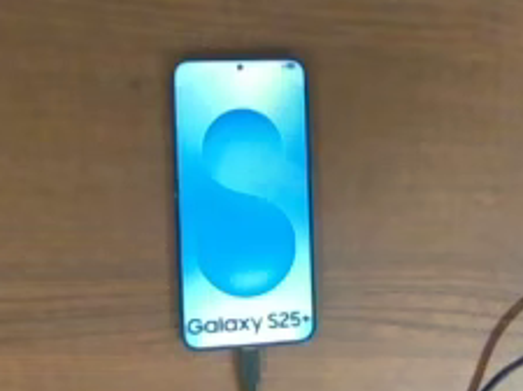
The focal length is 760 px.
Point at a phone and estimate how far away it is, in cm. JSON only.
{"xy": [245, 261], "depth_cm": 41.7}
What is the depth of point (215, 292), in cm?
41.4
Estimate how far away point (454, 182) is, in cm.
44.8
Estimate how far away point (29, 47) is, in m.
0.400
